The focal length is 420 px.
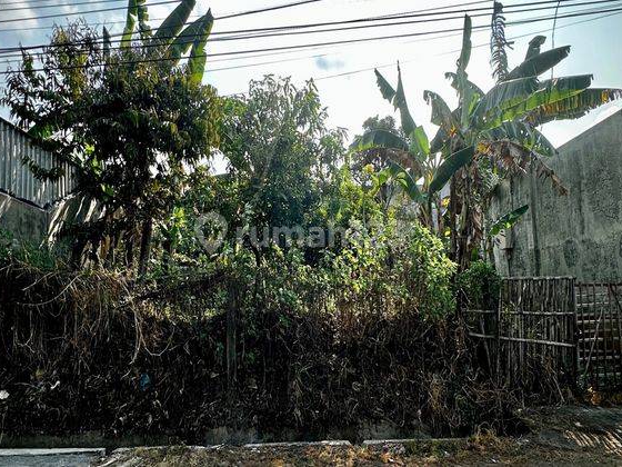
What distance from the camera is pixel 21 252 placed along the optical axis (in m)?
5.57

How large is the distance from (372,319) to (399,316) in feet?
1.25

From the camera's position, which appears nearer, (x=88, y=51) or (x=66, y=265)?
(x=66, y=265)

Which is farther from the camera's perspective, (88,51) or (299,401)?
(88,51)

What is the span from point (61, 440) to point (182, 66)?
6.40 meters

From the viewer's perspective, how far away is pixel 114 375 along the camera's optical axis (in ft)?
17.6

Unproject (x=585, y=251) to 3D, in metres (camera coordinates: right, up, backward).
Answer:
(5.29, -0.35, -8.32)

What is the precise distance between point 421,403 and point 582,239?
5216mm

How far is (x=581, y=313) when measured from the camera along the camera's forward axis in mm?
6611

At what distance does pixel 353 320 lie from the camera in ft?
19.1

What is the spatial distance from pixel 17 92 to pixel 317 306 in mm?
5983

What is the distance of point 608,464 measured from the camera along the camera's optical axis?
465 centimetres

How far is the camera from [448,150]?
8.60 metres

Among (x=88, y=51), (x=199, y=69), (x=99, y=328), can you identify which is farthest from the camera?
(x=199, y=69)

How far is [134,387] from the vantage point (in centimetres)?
532

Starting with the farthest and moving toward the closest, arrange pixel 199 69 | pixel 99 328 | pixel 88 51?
pixel 199 69
pixel 88 51
pixel 99 328

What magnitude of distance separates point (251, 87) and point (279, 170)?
6.00 feet

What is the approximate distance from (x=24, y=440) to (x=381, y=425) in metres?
4.41

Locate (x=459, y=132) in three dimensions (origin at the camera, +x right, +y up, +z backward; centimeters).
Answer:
(284, 193, -823)

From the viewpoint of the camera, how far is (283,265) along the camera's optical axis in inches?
229

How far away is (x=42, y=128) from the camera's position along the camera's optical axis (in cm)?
709

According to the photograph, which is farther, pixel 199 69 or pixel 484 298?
pixel 199 69

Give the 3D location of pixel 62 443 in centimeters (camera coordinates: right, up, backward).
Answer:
(-303, -255, -508)
